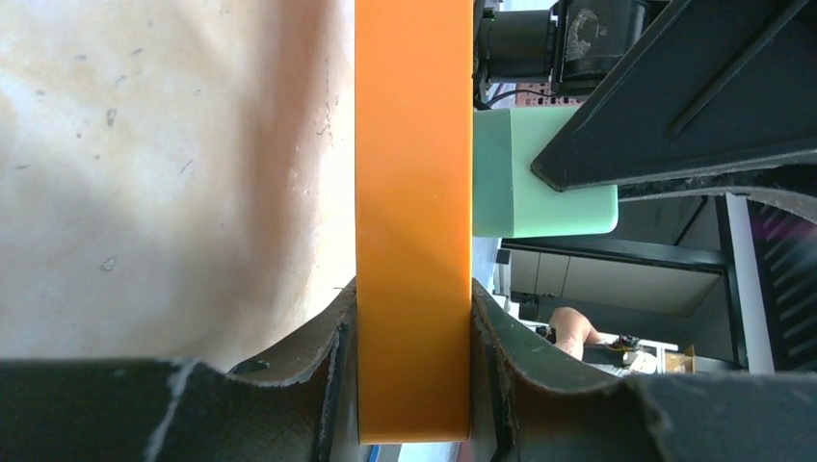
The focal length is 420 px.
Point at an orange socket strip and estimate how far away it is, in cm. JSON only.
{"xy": [412, 38], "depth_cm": 10.6}
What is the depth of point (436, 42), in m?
0.107
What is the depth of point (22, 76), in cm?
6.5
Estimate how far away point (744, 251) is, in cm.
402.9
